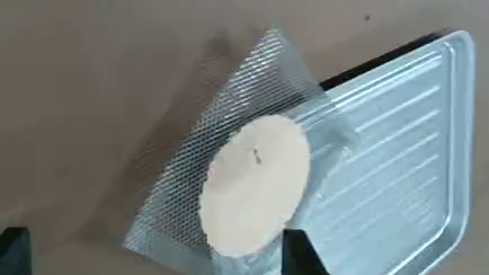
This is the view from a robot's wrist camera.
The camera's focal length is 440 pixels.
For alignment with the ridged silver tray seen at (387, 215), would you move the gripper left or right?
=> right
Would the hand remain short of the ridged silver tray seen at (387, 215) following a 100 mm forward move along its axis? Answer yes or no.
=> Yes.
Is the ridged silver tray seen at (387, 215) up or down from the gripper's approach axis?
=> Down.
